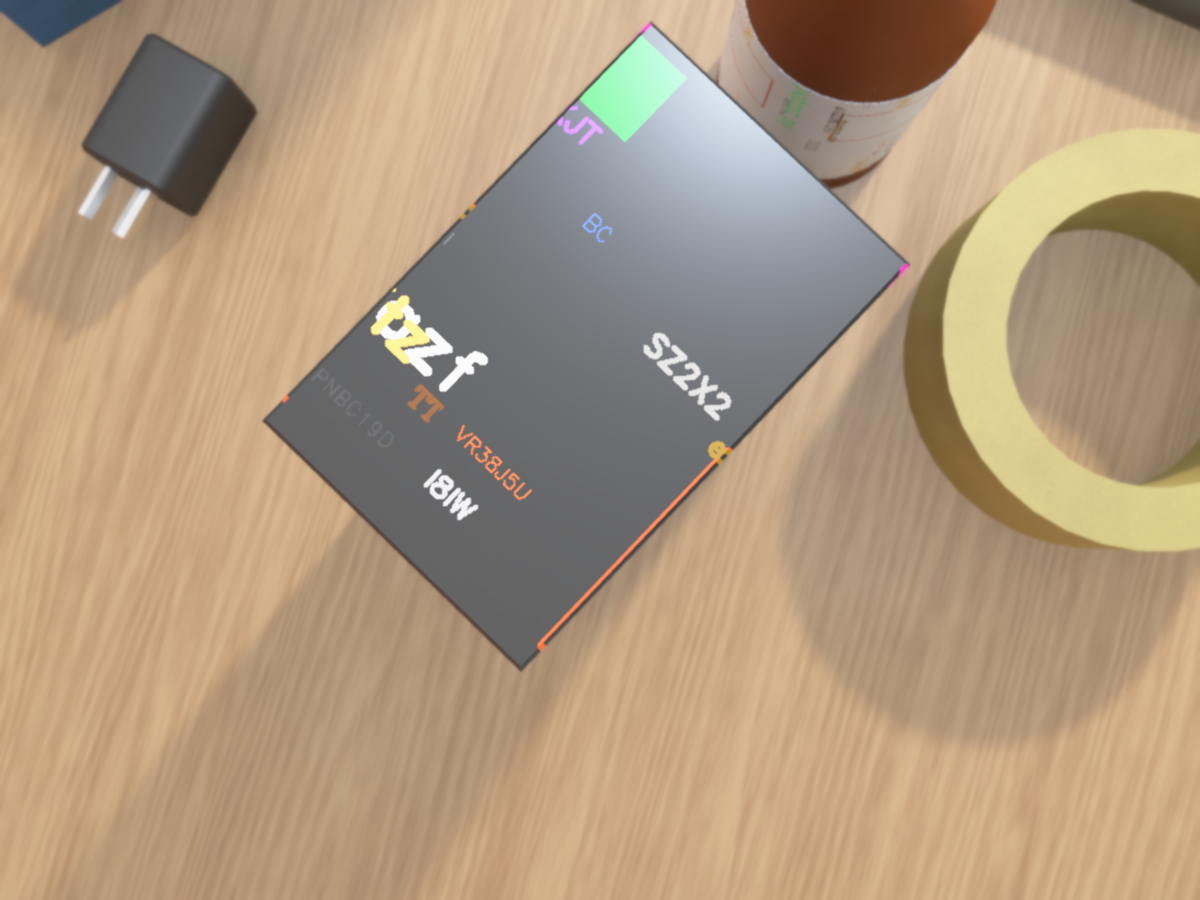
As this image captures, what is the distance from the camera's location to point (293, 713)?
15.80 inches

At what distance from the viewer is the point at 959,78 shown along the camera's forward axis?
41.0 centimetres

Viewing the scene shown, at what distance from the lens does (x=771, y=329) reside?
24.5 cm

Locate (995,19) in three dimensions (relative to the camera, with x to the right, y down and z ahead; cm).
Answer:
(11.5, -12.6, 41.1)

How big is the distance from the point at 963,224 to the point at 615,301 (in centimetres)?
18.3

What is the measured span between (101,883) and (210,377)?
5.78 inches

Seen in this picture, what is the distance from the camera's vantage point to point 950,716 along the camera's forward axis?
1.313 feet

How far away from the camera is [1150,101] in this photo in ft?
1.343

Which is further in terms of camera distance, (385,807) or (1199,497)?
(385,807)

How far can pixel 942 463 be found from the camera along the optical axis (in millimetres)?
396

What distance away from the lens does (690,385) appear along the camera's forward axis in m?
0.244

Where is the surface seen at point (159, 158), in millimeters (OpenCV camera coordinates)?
(-117, -78, 376)

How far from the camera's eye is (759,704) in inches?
15.78

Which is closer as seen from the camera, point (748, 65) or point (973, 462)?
point (748, 65)

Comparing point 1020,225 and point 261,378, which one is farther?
point 261,378

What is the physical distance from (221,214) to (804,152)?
169mm

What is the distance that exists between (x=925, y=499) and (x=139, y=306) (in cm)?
23.3
